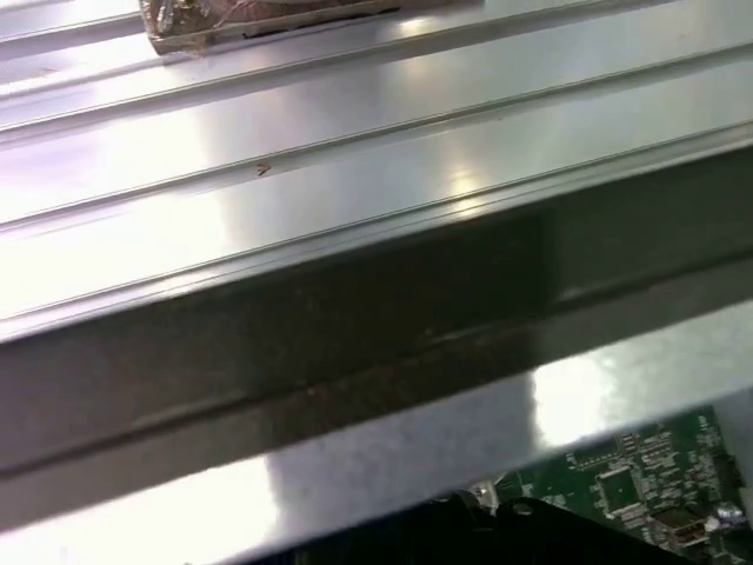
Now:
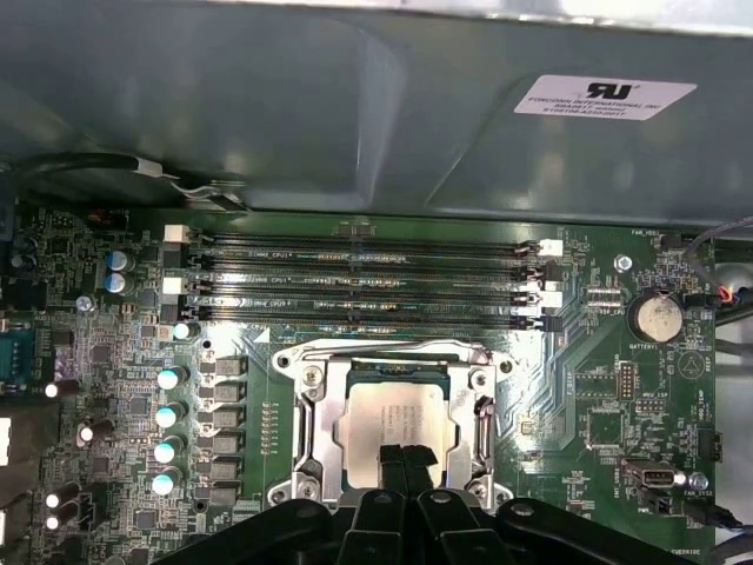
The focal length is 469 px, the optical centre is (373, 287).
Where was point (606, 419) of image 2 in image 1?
[617, 481]
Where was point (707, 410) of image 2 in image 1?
[714, 434]
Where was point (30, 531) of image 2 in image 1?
out of view
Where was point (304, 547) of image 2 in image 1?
on the gripper
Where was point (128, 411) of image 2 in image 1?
out of view
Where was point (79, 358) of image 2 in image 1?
out of view
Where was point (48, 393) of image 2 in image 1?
out of view
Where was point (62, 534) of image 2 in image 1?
out of view
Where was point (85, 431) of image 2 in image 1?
out of view
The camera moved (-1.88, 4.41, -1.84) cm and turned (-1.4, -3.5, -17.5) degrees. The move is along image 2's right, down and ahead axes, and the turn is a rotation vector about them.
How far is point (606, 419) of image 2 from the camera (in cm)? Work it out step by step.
In image 1: (617, 481)
Lens distortion: small
Corrected for the turn = (617, 481) rotated by (1.4, 3.5, 17.5) degrees = (581, 543)
Shift in y = 543 - 419 = 124 px
Pixels from centre = 543 - 287 = 256 px
Depth = (focal length × move down - pixels from centre × move ahead) / shift = (469 × 4.41 - 256 × (-1.84)) / 124 = (2068.29 - (-471.04)) / 124 = 2539.33 / 124 = 20.5 cm
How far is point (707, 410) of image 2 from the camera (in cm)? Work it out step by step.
In image 1: (714, 434)
Lens distortion: small
Corrected for the turn = (714, 434) rotated by (1.4, 3.5, 17.5) degrees = (694, 531)
Shift in y = 531 - 410 = 121 px
Pixels from centre = 531 - 287 = 244 px
Depth = (focal length × move down - pixels from centre × move ahead) / shift = (469 × 4.41 - 244 × (-1.84)) / 121 = (2068.29 - (-448.96)) / 121 = 2517.25 / 121 = 20.8 cm
